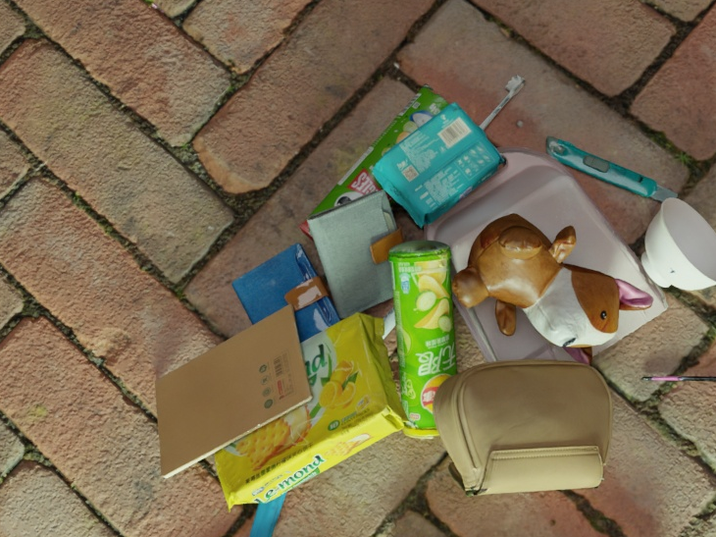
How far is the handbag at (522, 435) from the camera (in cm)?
100.5
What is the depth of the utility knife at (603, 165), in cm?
110.4
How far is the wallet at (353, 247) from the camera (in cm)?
106.7
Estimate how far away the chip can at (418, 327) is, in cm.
102.9
